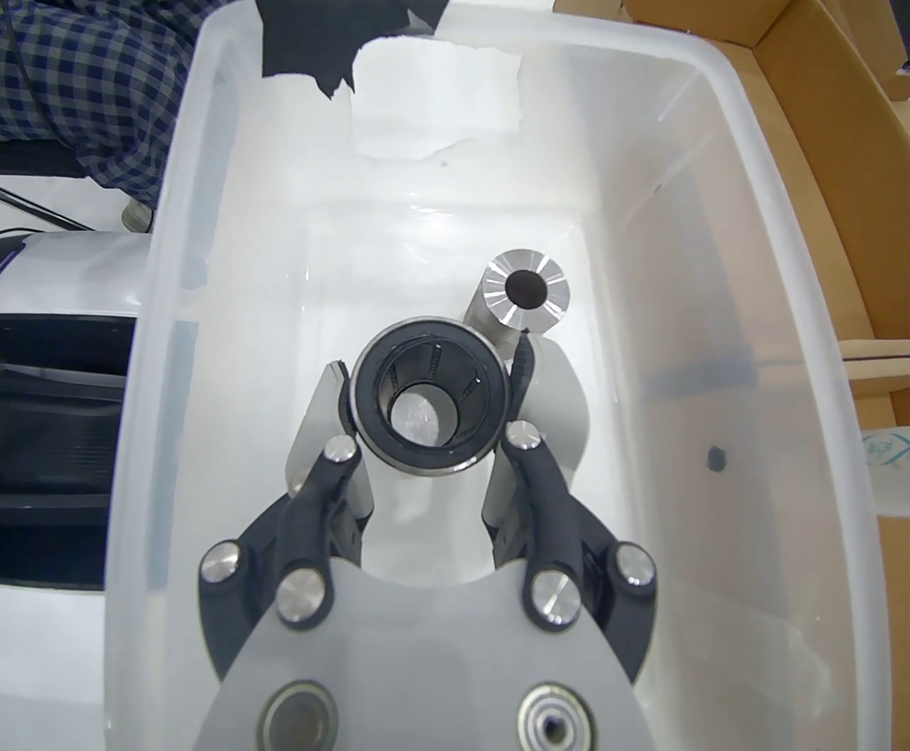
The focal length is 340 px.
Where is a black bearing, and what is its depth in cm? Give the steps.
Location: (373, 385)
Edges: (430, 316), (430, 476)
Apparent size = 476 - 316 = 160 px
Actual size ≈ 5.1 cm
Depth = focal length × actual size / apparent size = 340 × 5.1 / 160 = 10.8 cm
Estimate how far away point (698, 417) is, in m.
0.138
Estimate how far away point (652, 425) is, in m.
0.164
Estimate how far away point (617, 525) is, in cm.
17.1
